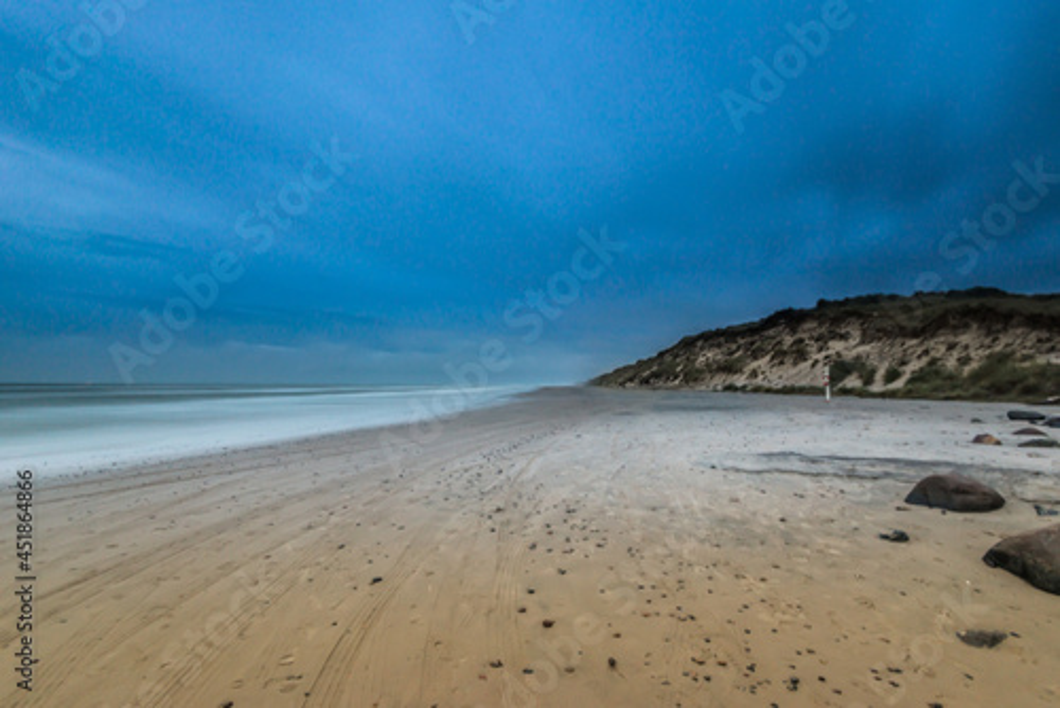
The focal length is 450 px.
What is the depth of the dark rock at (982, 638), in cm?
299.8
